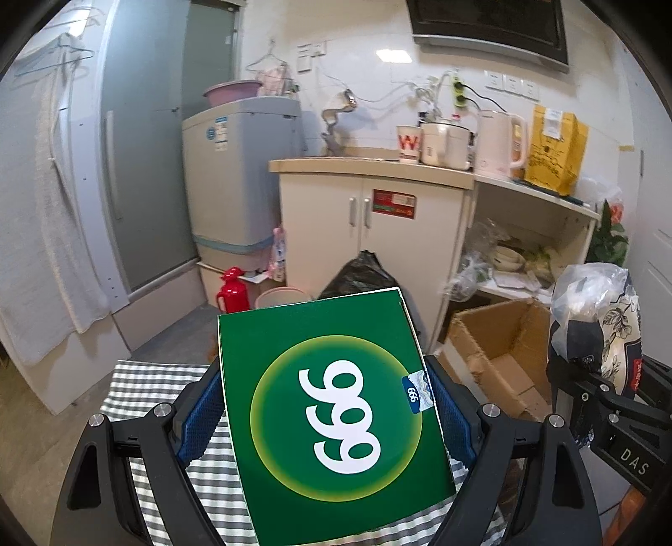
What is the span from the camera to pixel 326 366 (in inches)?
3.40

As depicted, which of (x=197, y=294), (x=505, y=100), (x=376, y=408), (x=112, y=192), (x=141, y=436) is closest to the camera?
(x=141, y=436)

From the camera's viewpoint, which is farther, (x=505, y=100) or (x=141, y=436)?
(x=505, y=100)

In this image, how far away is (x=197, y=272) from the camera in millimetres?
1370

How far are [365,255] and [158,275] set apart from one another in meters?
1.064

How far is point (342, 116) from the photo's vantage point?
3.565ft

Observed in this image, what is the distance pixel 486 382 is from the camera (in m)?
0.266

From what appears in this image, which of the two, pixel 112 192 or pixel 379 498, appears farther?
pixel 112 192

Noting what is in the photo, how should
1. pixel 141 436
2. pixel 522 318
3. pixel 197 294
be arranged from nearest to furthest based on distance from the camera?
pixel 141 436
pixel 522 318
pixel 197 294

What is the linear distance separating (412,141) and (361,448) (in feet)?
2.784

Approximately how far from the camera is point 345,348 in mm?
90

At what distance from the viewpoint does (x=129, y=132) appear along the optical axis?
0.759 metres

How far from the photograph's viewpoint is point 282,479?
6.5 cm

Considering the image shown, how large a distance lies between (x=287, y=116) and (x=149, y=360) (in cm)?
135.4

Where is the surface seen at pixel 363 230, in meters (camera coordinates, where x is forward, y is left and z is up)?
(0.884, -0.131, 0.200)

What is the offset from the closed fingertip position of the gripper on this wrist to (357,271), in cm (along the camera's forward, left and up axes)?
(73.0, -10.6, 9.2)

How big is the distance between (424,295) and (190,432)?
2.955 ft

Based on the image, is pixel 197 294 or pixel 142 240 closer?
pixel 142 240

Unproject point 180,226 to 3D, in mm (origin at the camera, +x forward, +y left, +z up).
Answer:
(1200, 774, 328)

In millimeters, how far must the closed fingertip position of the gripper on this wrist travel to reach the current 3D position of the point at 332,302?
43

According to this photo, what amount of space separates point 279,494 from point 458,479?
28.9 centimetres

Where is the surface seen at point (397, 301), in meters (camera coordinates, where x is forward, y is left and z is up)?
(0.102, -0.029, -0.005)

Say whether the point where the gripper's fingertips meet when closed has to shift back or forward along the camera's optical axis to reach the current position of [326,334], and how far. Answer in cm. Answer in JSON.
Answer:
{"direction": "back", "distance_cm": 3.8}

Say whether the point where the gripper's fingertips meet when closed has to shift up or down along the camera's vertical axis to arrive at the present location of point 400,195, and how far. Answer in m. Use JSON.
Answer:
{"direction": "up", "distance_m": 0.328}

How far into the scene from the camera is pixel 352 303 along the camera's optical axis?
100 millimetres

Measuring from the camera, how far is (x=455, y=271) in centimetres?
78.4

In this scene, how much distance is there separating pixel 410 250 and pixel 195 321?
1.180 metres
